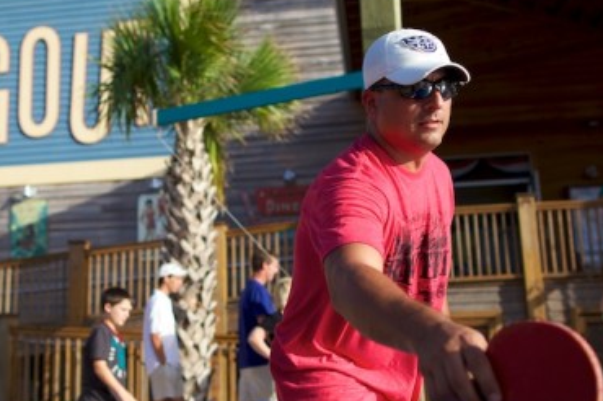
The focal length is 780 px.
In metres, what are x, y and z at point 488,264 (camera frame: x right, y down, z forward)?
(2.61, 0.90, 11.01)

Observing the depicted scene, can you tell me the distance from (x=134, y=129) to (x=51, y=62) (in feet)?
8.48

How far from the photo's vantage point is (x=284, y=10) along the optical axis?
53.4ft

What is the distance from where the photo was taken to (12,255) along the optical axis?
632 inches

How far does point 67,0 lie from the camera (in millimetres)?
17089

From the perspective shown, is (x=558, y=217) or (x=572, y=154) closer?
(x=558, y=217)

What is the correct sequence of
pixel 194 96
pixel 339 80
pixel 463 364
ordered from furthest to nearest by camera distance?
pixel 194 96, pixel 339 80, pixel 463 364

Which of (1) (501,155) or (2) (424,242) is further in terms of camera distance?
(1) (501,155)

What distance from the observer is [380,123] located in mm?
2219

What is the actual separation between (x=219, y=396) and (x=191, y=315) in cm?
126

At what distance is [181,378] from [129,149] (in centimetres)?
913

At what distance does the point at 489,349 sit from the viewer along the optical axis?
119 centimetres

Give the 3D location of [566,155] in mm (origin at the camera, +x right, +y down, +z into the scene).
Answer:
(4843, -821, 14419)

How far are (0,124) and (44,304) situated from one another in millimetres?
5788

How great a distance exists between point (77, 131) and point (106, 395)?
11.5m

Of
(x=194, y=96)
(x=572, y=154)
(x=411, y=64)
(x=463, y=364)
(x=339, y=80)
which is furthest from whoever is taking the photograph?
(x=572, y=154)

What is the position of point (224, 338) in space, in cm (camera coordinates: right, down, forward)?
(-92, 163, 922)

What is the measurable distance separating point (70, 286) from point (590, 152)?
371 inches

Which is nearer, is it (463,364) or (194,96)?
(463,364)

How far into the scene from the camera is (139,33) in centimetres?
990

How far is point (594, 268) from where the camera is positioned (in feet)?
35.7

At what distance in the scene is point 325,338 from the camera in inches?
84.6

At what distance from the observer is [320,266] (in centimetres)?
219
